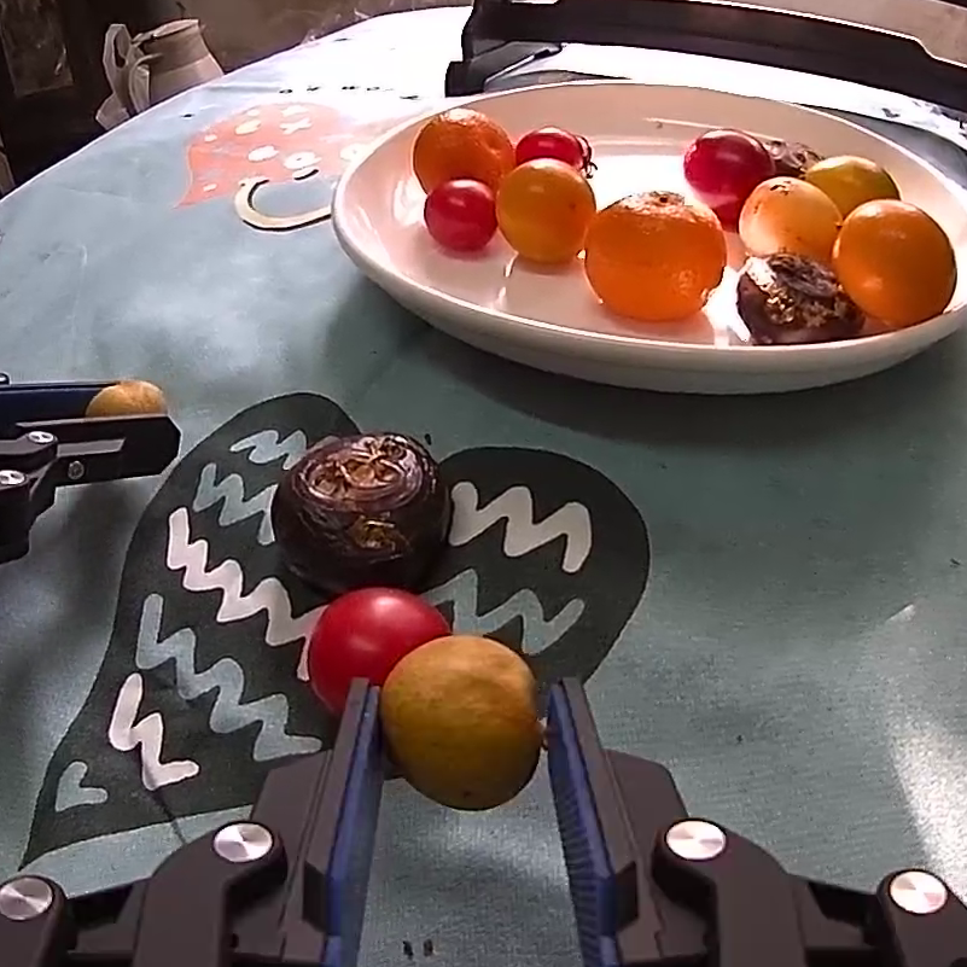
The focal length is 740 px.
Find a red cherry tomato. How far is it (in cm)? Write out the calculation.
Location: (370, 628)
Endpoints: (308, 677), (418, 596)
Apparent span = sqrt((418 - 308)^2 + (677 - 596)^2) = 137 px
Actual span: about 2.8 cm
Distance from the camera = focal length * actual span / apparent span = 740 * 2.8 / 137 = 15.1 cm
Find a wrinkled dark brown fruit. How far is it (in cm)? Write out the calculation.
Location: (362, 507)
Endpoints: (270, 517), (449, 509)
Apparent span = sqrt((449 - 270)^2 + (517 - 509)^2) = 179 px
Actual span: about 4.4 cm
Distance from the camera = focal length * actual span / apparent span = 740 * 4.4 / 179 = 18.2 cm
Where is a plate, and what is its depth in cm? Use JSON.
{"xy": [464, 306], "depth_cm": 19.4}
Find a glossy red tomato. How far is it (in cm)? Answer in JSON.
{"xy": [456, 213], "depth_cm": 25.8}
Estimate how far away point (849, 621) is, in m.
0.16
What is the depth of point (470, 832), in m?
0.14
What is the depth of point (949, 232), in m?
0.23
